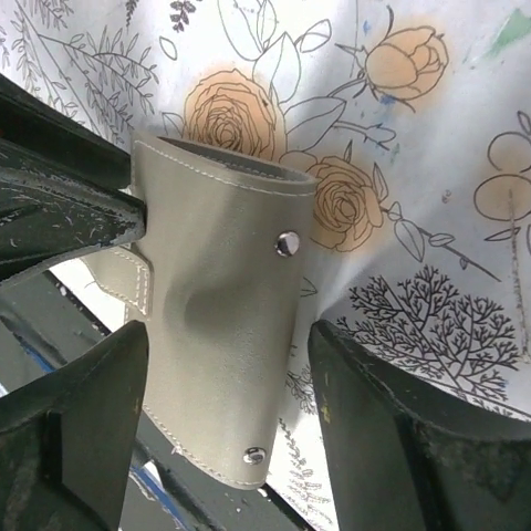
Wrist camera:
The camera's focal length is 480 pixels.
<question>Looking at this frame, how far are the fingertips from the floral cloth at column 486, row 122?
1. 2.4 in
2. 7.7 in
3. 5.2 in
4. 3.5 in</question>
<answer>4.</answer>
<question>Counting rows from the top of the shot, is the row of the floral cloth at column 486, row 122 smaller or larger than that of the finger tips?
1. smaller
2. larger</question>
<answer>1.</answer>
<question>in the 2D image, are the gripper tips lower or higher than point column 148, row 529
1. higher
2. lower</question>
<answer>1.</answer>
